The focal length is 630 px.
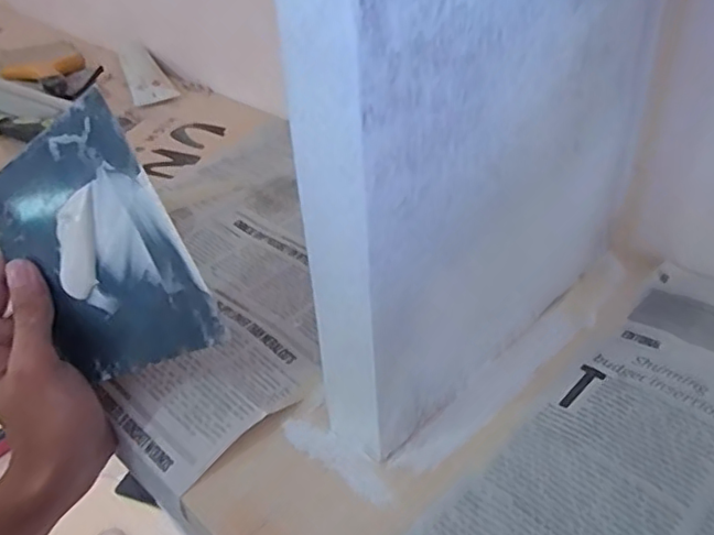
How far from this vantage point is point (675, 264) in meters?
0.421

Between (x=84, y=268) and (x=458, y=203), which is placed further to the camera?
(x=84, y=268)

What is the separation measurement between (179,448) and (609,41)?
1.034 feet

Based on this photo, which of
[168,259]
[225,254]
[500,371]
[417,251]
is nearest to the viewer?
[417,251]

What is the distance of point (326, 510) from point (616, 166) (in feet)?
0.899

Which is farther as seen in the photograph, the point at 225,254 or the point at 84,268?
the point at 225,254

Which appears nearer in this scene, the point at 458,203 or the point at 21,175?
the point at 458,203

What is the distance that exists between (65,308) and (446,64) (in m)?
0.247

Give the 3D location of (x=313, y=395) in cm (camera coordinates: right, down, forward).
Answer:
(-2.5, 7.5, 37.0)

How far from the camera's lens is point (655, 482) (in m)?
0.305

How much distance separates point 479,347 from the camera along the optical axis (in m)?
0.364

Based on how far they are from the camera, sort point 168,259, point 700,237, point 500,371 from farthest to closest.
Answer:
point 700,237 → point 500,371 → point 168,259

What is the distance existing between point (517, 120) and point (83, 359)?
26.3cm

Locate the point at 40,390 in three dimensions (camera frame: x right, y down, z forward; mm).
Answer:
(-160, 62, 326)

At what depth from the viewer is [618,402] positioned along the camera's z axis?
34.5 cm

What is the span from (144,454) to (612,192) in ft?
1.086

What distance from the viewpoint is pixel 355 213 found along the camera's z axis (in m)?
0.242

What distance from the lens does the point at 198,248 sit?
49.7 centimetres

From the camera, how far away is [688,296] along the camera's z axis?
15.92 inches

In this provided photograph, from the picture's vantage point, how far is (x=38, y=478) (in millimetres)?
337

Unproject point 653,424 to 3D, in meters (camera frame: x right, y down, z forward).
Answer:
(0.158, 0.083, 0.331)

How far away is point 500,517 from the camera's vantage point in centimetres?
29.8

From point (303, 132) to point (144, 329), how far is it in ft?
0.536
